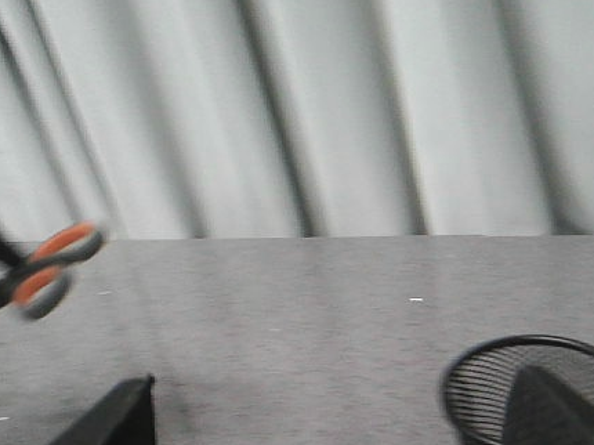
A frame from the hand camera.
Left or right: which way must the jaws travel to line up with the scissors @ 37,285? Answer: left
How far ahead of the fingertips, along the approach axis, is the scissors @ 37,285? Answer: 0.293 metres
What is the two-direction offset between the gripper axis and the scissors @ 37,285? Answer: left by 0.181 metres / down by 0.107 metres
